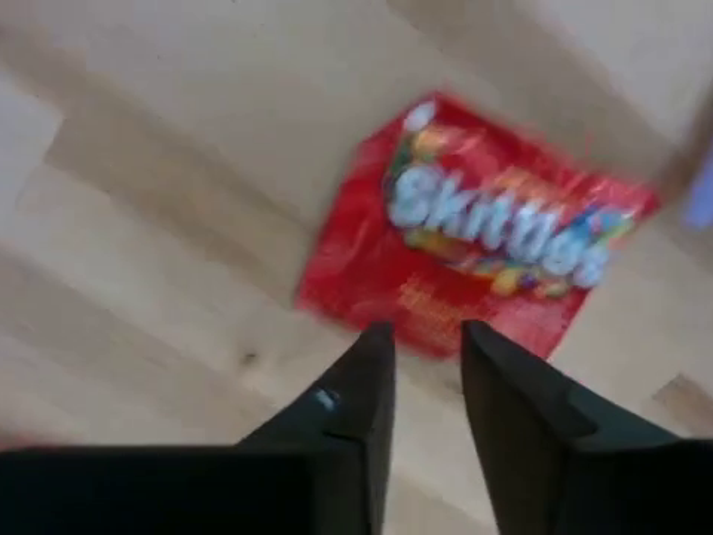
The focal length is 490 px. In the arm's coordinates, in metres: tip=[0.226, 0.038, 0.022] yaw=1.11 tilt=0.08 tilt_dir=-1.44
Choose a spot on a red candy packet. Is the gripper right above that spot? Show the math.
Red candy packet: at (476, 231)
Going straight down, the gripper lands at: (436, 297)
Error right in the image ~ 0.009 m
Error up in the image ~ 0.019 m
Image right, in the arm's axes = (cos(yaw), sin(yaw)) = (cos(1.11), sin(1.11)) = (0.445, 0.896)
Image up, in the arm's axes = (-sin(yaw), cos(yaw)) = (-0.896, 0.445)
Move = error right * image right + error up * image up = 0.009 * (0.445, 0.896) + 0.019 * (-0.896, 0.445) = (-0.013, 0.017) m
Target = tip + move = (0.226, 0.038) + (-0.013, 0.017) = (0.213, 0.055) m
Length of the move = sqrt((-0.013)**2 + 0.017**2) = 0.021 m
Lined up (within 0.02 m)? 0.021 >= 0.02, so no
